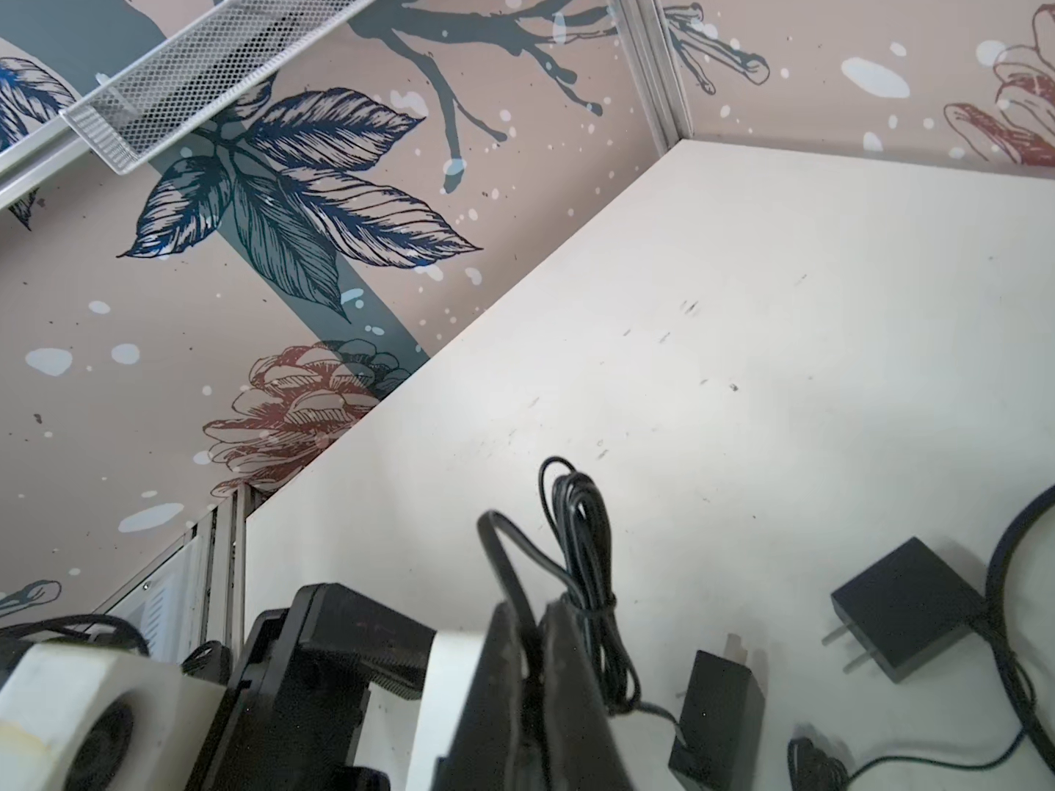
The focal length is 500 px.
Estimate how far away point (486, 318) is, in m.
0.61
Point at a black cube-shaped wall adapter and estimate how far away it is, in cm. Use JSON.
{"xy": [909, 605], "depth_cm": 22.1}
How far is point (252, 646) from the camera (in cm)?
17.4
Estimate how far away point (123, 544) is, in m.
0.59
